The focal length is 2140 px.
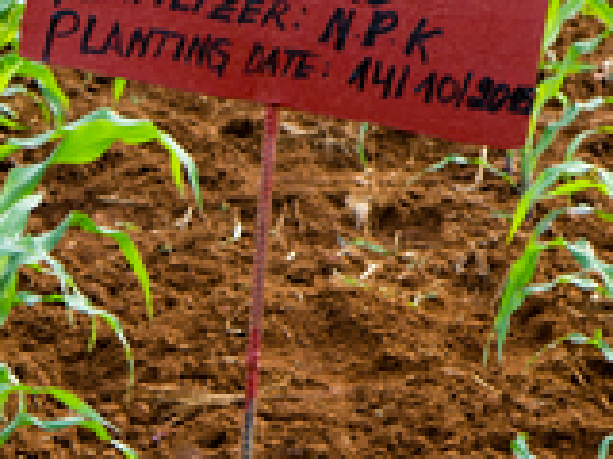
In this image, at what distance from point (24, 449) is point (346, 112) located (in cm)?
79

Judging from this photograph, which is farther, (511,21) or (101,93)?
(101,93)

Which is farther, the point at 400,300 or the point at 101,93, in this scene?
the point at 101,93

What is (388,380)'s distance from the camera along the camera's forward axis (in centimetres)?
321

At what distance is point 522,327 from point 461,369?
0.18 metres

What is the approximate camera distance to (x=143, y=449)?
3052 millimetres

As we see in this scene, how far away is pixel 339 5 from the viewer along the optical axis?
98.5 inches

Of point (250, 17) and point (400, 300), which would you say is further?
point (400, 300)

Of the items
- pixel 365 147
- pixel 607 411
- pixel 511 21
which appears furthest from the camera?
pixel 365 147

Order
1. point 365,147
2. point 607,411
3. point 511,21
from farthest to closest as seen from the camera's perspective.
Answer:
point 365,147 > point 607,411 > point 511,21

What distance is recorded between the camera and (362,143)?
148 inches

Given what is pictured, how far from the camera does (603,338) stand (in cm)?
318

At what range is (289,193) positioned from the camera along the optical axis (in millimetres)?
3703

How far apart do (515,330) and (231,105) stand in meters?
0.92

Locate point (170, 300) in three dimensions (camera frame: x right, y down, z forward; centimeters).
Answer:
(-22, 11, 341)

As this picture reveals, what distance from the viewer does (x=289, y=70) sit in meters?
2.55

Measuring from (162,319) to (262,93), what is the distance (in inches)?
34.2

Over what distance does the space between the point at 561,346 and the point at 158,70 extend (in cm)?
99

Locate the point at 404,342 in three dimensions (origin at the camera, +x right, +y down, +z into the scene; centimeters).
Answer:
(15, 17, 329)

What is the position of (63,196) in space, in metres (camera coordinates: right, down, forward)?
(-0.42, -0.06, 3.70)

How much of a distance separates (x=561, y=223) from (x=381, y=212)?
1.01 ft

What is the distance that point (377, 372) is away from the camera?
325 cm

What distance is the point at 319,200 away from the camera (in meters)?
3.68
